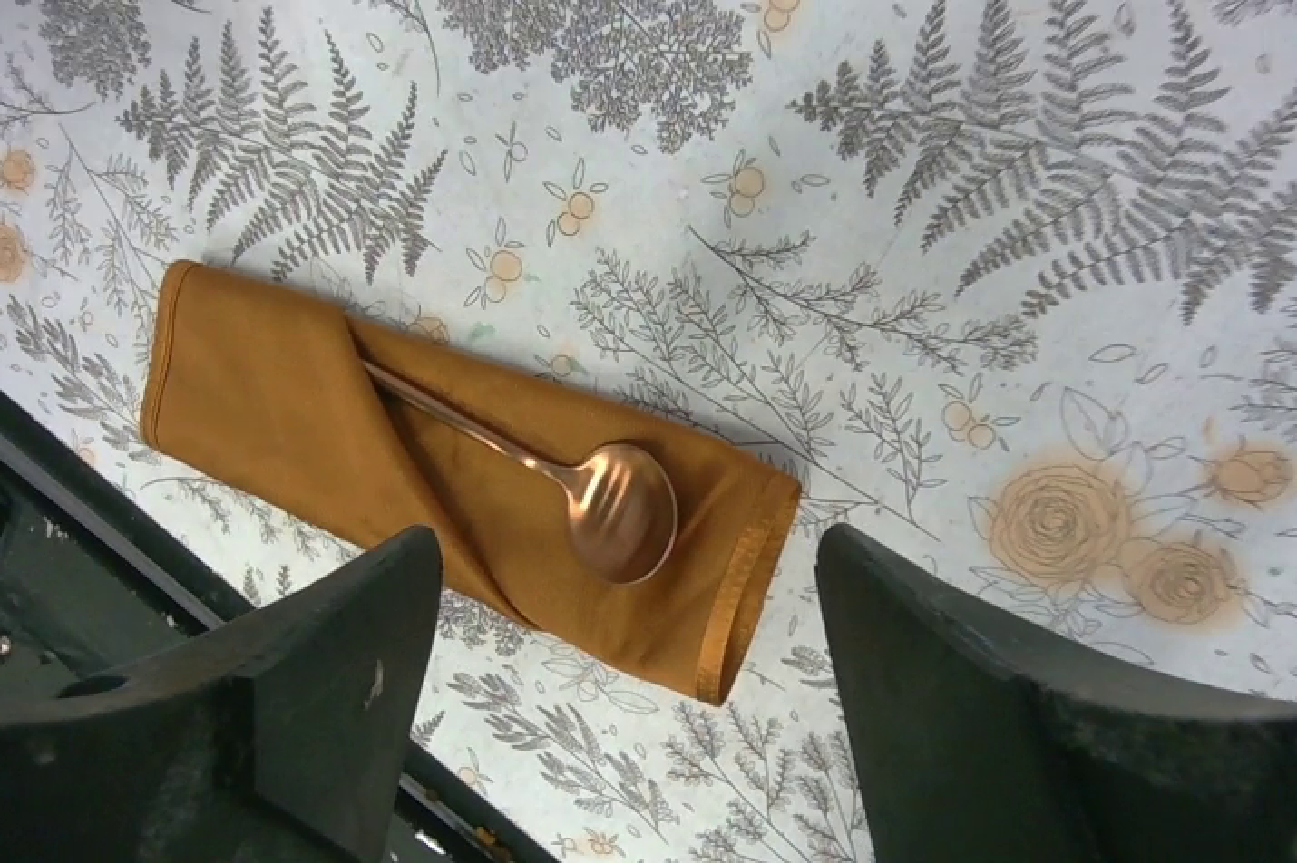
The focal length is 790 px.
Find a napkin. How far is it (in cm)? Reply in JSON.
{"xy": [269, 412], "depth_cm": 31.2}
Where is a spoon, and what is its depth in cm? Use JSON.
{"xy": [621, 503], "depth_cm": 27.6}
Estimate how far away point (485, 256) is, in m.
0.299
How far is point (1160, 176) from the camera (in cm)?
23.4
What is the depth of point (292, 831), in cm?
8.7
